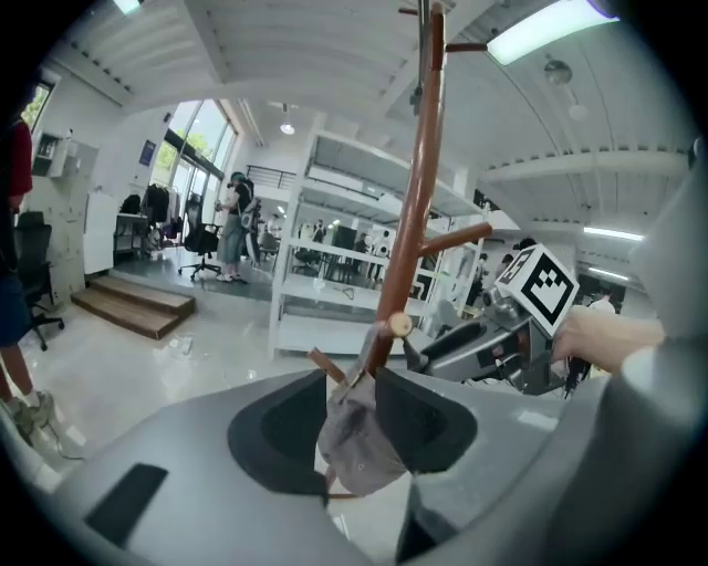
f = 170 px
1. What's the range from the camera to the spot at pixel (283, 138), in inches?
Maybe 215.3in.
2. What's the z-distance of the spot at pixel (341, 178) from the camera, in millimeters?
Roughly 6268mm from the viewpoint.
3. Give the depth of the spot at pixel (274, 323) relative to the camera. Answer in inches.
Estimated at 49.1in.
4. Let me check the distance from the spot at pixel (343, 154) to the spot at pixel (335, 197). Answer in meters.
Straight line: 0.434m.
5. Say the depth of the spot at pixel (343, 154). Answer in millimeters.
Close to 1250mm.
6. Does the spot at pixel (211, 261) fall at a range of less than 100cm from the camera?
no
